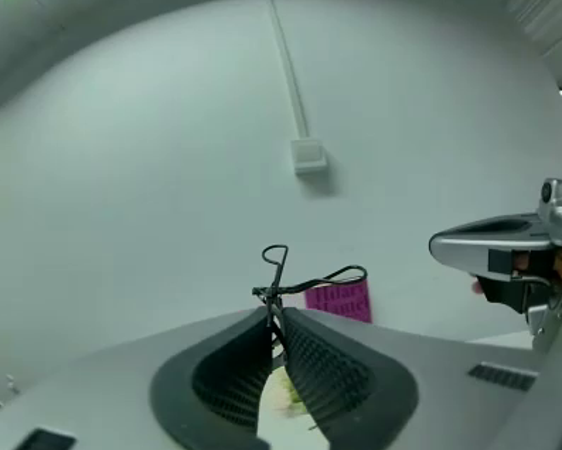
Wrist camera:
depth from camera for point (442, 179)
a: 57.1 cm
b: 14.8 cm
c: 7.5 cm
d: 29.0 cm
a: 57.1 cm

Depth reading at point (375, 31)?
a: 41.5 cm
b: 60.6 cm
b: 60.6 cm

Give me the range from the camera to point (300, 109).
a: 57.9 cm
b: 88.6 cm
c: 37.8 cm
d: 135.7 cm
a: 57.9 cm

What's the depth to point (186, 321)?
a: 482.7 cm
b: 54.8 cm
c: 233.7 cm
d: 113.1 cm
b: 54.8 cm

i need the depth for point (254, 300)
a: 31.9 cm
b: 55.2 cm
b: 55.2 cm

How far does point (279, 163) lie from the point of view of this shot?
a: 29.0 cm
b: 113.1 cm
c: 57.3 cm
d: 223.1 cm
c: 57.3 cm

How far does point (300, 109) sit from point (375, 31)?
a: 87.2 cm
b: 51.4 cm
b: 51.4 cm

